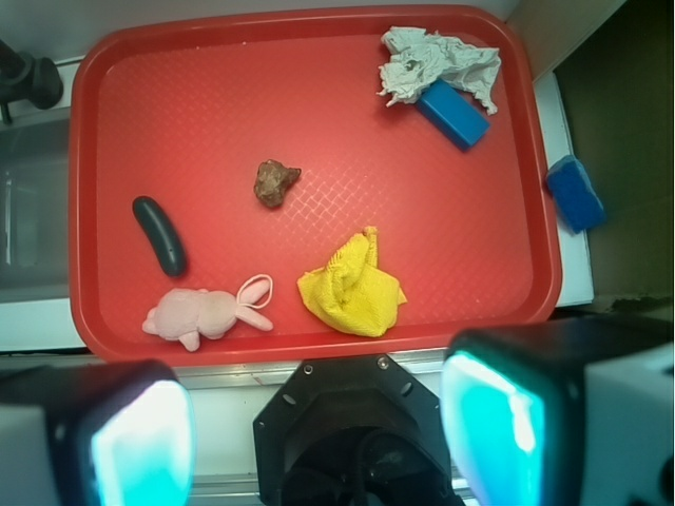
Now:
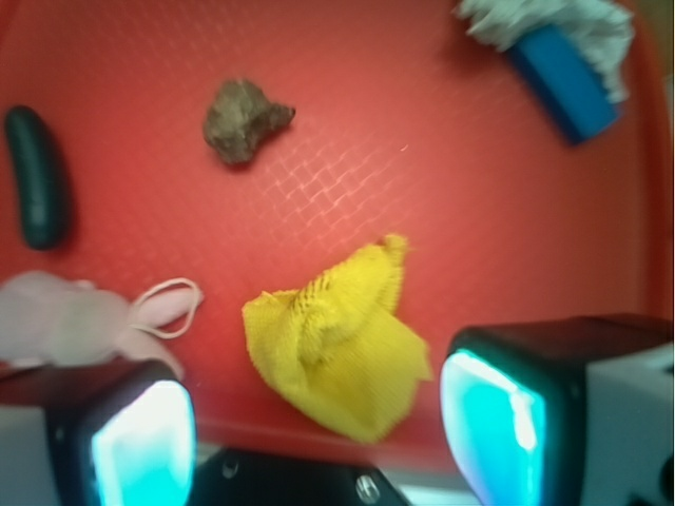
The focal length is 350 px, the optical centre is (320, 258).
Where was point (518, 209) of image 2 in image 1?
[439, 195]
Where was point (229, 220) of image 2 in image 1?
[276, 238]
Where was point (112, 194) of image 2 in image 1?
[206, 237]
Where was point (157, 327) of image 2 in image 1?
[253, 303]
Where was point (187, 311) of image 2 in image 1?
[268, 290]
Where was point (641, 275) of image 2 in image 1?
[526, 217]
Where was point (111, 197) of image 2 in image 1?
[206, 239]
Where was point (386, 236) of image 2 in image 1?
[365, 228]
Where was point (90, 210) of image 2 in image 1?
[195, 249]
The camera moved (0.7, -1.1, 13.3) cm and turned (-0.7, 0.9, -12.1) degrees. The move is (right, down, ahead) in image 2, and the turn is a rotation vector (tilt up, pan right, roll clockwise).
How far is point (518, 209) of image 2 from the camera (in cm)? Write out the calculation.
Same point in image 1: (439, 195)
Lens distortion: small
Without the rotation = (439, 195) rotated by (0.7, -0.9, 12.1) degrees = (444, 217)
Disparity in x = 444 - 518 = -74 px
Pixels from centre = 444 - 320 = 124 px
Depth = (focal length * move right - pixels from centre * move ahead) / disparity = (350 * 0.7 - 124 * 13.3) / (-74) = (245 - 1649.2) / (-74) = -1404.2 / (-74) = 19.0 cm
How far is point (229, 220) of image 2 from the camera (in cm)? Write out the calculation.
Same point in image 1: (276, 238)
Lens distortion: small
Without the rotation = (276, 238) rotated by (0.7, -0.9, 12.1) degrees = (276, 224)
Disparity in x = 276 - 229 = 47 px
Pixels from centre = 276 - 320 = -44 px
Depth = (focal length * move right - pixels from centre * move ahead) / disparity = (350 * 0.7 - (-44) * 13.3) / 47 = (245 - (-585.2)) / 47 = 830.2 / 47 = 17.7 cm
